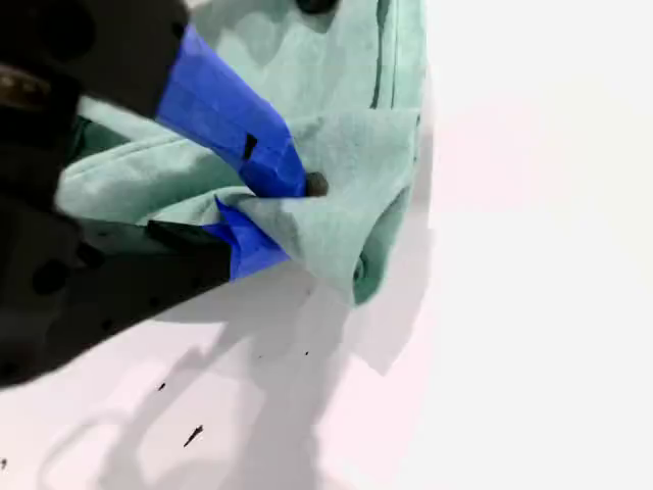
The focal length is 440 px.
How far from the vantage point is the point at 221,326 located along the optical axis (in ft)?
0.539

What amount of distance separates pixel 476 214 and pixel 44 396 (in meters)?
0.182

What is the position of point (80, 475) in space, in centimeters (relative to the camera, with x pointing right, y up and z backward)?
(-9.6, -9.4, -16.1)

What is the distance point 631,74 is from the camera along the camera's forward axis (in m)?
0.154

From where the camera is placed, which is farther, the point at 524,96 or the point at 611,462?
the point at 524,96

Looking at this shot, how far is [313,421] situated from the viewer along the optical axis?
14.3 cm

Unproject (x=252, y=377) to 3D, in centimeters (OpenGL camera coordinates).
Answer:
(-3.4, -5.4, -15.4)

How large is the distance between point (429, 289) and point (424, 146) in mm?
61

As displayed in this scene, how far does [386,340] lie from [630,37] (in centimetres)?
14.4

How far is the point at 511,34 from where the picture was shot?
17.3 centimetres

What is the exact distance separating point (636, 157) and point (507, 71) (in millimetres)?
57

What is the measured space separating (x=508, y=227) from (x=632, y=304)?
0.042 meters

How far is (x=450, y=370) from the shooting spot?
13.6 centimetres

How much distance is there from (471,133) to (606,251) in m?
0.063

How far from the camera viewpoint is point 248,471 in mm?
144

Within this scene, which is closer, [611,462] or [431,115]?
[611,462]

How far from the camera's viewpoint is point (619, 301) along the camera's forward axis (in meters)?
0.130

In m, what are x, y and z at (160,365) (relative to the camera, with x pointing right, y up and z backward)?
(-0.070, -0.053, -0.166)

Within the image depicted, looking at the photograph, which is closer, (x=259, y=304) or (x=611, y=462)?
(x=611, y=462)

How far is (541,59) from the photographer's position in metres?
0.165

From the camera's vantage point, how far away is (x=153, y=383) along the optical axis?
165 millimetres
